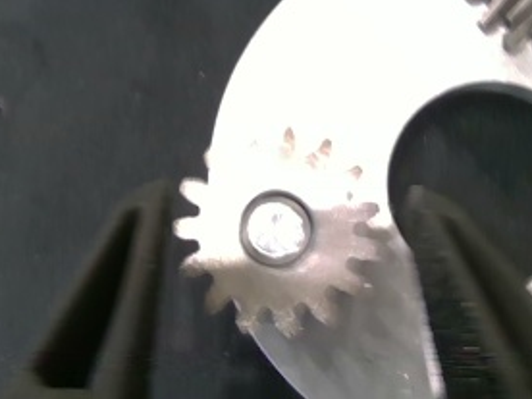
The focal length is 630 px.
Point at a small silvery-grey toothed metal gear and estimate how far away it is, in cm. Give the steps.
Position in the image: (276, 230)
Edge pixels: (184, 264), (376, 206)
Size in the image = sqrt((376 - 184)^2 + (264 - 206)^2) = 201 px
Physical size ≈ 3.9 cm
Distance from the camera = focal length * physical size / size in the image = 630 * 3.9 / 201 = 12.2 cm
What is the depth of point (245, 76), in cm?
15.8
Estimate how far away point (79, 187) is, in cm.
16.7
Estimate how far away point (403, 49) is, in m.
0.156
